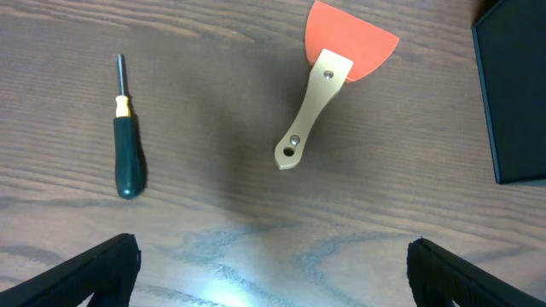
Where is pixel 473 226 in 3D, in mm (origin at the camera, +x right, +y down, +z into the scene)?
(187, 69, 258)

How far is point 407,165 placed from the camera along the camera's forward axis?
27.0cm

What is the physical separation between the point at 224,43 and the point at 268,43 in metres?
0.05

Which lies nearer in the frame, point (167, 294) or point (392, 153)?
point (167, 294)

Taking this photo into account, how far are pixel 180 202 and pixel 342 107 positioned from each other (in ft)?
0.60

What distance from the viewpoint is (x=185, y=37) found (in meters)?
0.30

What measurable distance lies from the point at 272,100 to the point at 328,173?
9.3cm

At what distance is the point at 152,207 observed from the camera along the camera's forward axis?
255 mm

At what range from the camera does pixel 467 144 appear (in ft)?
0.91

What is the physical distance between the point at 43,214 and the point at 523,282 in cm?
44.0

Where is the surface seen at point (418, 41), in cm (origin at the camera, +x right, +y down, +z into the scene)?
(15.8, -12.4, 30.3)

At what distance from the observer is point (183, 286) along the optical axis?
24.0 centimetres

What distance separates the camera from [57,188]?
0.842 feet

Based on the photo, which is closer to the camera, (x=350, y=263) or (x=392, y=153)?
(x=350, y=263)

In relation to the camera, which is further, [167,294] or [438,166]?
[438,166]

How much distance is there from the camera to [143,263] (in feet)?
0.80

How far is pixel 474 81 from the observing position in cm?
29.3

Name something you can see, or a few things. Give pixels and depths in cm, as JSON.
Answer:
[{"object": "scraper", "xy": [327, 81], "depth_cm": 27.2}, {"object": "screwdriver", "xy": [125, 136], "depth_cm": 25.4}]
